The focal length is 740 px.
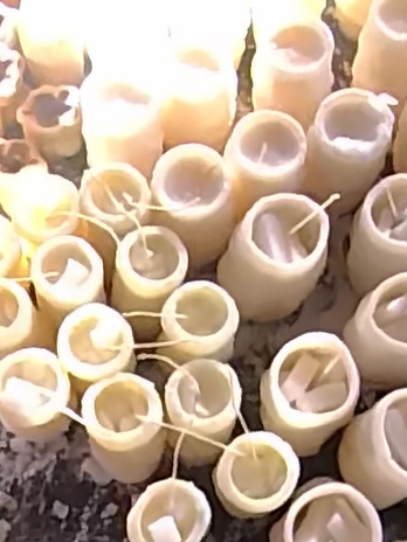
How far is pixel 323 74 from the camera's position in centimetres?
58.2

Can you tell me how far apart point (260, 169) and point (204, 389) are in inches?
6.66

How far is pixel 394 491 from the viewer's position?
48.0 centimetres

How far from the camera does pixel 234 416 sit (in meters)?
0.48

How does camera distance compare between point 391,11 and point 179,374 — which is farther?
point 391,11

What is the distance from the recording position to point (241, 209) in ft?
1.83

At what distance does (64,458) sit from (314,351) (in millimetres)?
212

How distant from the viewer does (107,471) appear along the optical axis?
565 mm

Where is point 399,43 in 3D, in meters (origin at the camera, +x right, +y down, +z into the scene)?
(0.158, -0.181, 0.596)

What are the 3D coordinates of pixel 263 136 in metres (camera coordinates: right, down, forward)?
(0.046, -0.102, 0.565)

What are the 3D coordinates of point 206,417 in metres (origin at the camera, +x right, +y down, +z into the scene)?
(0.002, 0.098, 0.486)

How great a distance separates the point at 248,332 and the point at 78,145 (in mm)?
214

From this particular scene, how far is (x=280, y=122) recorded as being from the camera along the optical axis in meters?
0.56

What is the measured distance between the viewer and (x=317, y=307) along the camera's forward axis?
62.0 cm

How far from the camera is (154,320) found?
0.50m

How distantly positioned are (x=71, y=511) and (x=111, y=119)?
0.982 feet

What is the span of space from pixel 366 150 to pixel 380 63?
0.325ft

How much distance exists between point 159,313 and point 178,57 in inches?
8.49

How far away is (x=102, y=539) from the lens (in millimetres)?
545
